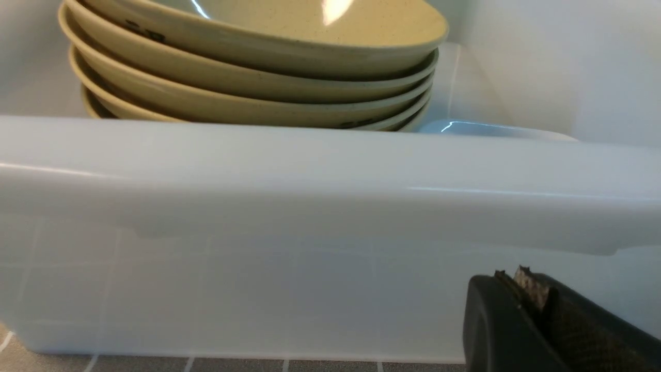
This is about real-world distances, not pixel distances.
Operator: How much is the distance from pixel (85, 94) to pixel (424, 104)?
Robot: The real-world distance between pixel (85, 94) and pixel (424, 104) is approximately 6.9 inches.
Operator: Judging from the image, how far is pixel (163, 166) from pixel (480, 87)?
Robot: The real-world distance between pixel (163, 166) and pixel (480, 87) is approximately 17.3 inches.
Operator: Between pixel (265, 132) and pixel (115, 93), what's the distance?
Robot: The vector from pixel (265, 132) to pixel (115, 93) has a length of 4.6 inches.
